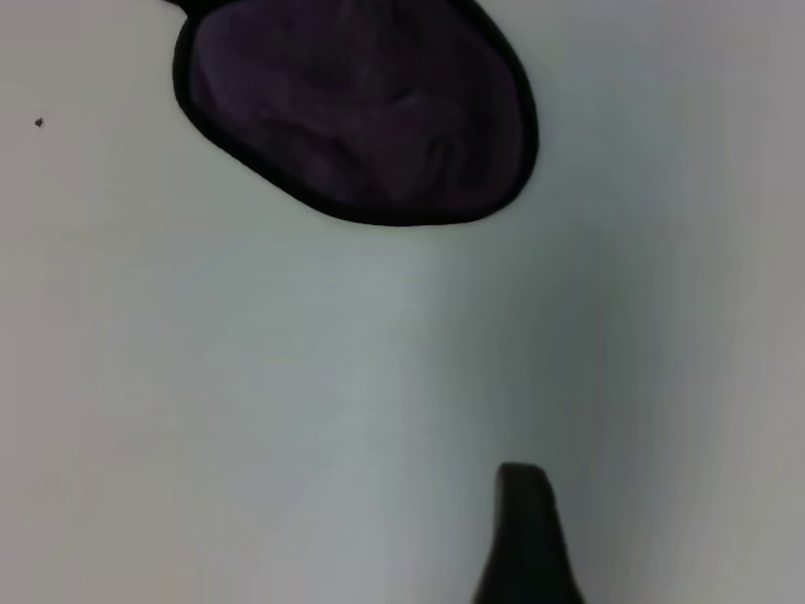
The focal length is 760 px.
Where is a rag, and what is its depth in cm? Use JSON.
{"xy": [357, 113], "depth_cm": 33.8}
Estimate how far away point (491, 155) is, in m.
0.34
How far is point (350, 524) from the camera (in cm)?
35.8
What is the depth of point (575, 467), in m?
0.36
